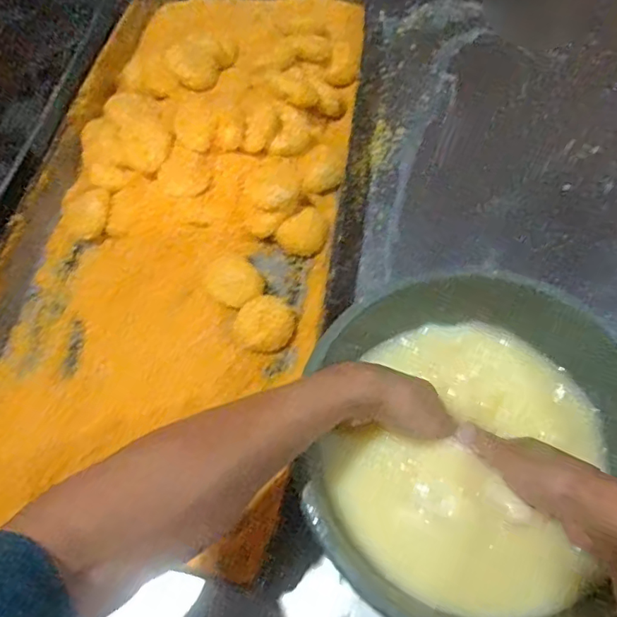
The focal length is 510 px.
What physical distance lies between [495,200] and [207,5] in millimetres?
546

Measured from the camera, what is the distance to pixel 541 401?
0.472 m

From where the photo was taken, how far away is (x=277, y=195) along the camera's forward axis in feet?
1.912

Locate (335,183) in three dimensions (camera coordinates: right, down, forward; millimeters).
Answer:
(35, -161, 659)

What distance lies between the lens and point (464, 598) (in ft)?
1.279

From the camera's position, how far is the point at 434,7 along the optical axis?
2.773ft

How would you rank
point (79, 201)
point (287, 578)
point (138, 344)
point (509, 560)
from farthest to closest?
point (79, 201) > point (138, 344) > point (287, 578) > point (509, 560)

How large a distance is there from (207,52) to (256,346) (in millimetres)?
391

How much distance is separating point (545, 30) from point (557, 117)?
7.12 inches

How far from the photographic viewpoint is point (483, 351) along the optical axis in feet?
1.653

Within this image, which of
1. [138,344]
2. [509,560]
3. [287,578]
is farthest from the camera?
[138,344]

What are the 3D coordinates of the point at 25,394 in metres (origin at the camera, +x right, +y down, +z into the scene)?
(-0.303, 0.093, 0.548)

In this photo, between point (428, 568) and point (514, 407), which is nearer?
point (428, 568)

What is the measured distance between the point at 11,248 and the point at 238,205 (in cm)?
26.3

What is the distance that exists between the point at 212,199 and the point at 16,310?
0.259m

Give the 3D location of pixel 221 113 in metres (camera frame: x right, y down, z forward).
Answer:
(-0.099, -0.223, 0.584)

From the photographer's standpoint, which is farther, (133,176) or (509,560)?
(133,176)

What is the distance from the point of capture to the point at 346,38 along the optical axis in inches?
28.74

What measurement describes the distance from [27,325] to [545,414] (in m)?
0.558

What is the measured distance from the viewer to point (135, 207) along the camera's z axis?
24.37 inches

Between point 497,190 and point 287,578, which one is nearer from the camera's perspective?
point 287,578

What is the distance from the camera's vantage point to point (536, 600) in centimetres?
36.9

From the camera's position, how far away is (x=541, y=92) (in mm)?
737
